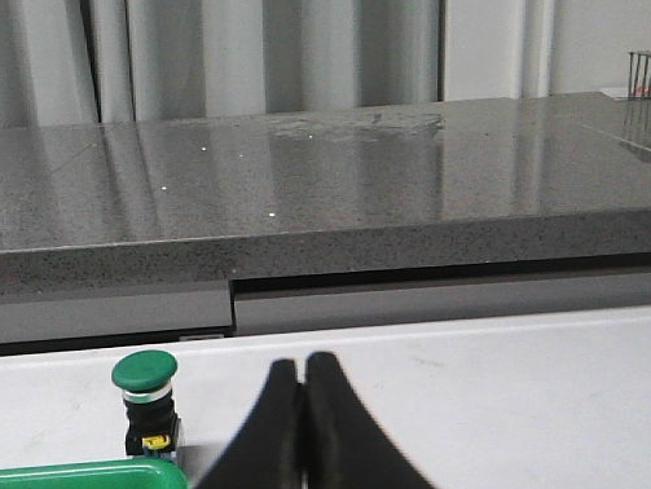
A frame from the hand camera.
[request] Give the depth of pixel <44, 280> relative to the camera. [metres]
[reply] 0.522 m
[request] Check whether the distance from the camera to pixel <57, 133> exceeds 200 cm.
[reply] no
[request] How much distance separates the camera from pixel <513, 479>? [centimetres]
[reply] 39.5 cm
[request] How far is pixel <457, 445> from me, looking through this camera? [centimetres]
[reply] 42.4 cm
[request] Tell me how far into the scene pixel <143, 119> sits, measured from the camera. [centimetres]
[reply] 108.5 cm
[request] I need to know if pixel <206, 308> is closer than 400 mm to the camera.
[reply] no
